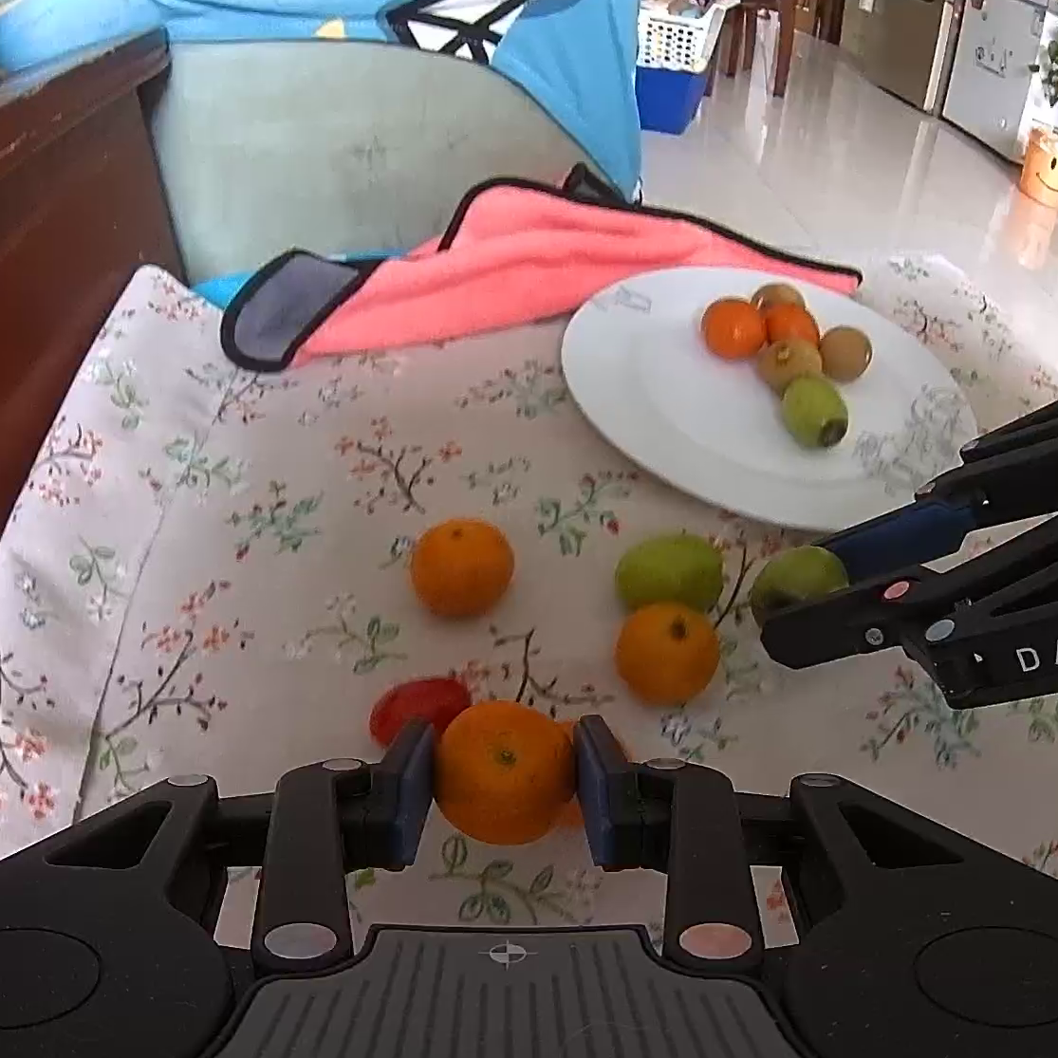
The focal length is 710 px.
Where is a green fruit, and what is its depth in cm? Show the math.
Pixel: (675, 565)
Edge pixels: (616, 571), (723, 573)
Span in the image = √((723 - 616)² + (573 - 571)²) = 107 px
Real span ≈ 3.6 cm
Distance = focal length × real span / span in the image = 710 × 3.6 / 107 = 23.9 cm
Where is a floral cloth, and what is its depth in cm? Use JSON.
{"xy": [200, 599], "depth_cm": 24.4}
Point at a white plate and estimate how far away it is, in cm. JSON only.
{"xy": [690, 415], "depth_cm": 30.0}
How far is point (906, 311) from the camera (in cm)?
38.5
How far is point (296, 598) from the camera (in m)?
0.243
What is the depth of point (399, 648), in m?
0.229
